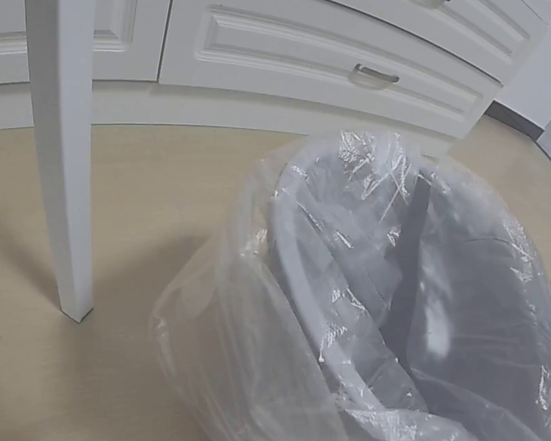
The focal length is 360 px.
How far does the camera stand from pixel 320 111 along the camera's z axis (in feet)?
2.432

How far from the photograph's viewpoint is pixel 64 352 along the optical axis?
0.941ft

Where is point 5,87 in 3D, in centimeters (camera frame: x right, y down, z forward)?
(-37.6, -22.4, 43.5)

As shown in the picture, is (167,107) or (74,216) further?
(167,107)

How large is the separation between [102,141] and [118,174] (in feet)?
0.293

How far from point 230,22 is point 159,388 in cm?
51.6

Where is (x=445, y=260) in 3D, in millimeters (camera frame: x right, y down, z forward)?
(126, 24, 262)

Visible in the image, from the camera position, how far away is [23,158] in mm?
448

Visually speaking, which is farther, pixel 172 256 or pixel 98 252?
pixel 172 256

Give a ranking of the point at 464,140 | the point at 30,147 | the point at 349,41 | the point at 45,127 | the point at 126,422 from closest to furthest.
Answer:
the point at 45,127
the point at 126,422
the point at 30,147
the point at 349,41
the point at 464,140

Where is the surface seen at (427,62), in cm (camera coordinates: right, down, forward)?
(31.3, -32.6, 72.8)

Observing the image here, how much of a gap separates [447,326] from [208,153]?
0.464 m

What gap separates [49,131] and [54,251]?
11.3 centimetres

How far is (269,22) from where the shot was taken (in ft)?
1.817

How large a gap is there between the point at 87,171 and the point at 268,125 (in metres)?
0.538

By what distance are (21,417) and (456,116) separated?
1.041 m

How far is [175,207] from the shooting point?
0.487m

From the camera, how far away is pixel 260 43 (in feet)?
1.890

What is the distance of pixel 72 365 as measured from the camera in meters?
0.282

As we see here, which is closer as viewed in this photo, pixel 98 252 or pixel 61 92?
pixel 61 92

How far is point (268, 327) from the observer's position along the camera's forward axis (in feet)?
0.415

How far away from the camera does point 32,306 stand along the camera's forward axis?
0.304 m

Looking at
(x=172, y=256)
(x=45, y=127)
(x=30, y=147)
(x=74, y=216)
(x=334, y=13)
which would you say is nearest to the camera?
(x=45, y=127)
